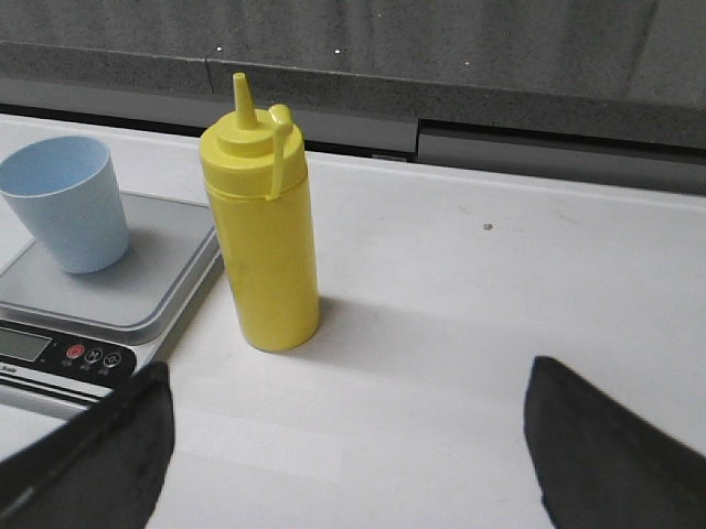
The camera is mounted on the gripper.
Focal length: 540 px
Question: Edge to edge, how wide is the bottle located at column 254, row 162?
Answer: Approximately 0.057 m.

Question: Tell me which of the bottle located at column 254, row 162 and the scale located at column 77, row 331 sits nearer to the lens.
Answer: The bottle.

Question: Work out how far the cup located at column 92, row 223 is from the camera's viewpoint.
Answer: Approximately 0.384 m.

